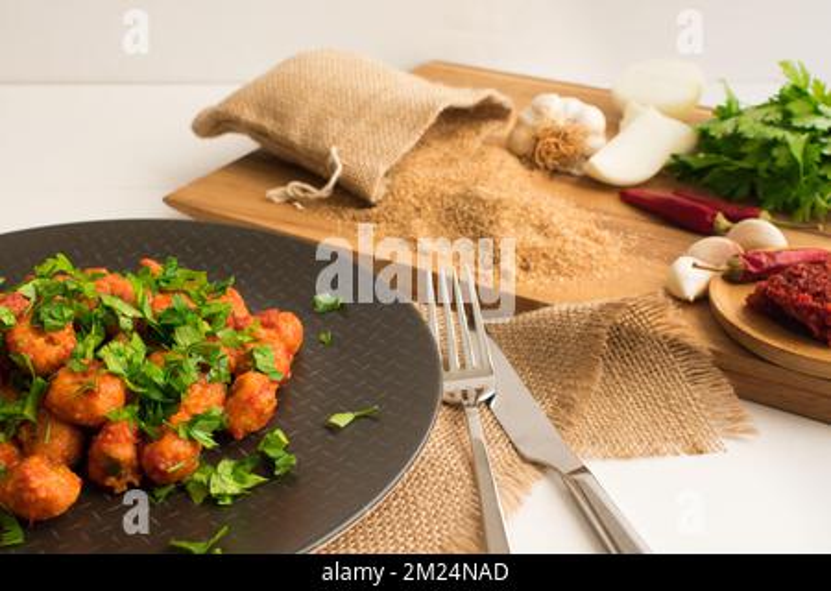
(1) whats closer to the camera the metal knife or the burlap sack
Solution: the metal knife
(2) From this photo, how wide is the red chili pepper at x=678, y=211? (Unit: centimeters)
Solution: ~1.3 cm
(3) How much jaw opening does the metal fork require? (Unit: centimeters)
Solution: ~2.1 cm
